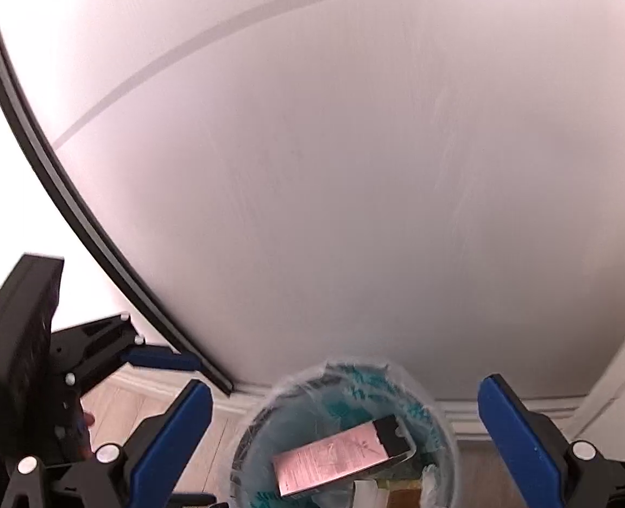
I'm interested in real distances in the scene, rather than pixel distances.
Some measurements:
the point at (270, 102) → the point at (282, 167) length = 54 millimetres
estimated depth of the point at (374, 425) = 320 millimetres
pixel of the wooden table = Wooden table not found
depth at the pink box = 308 millimetres
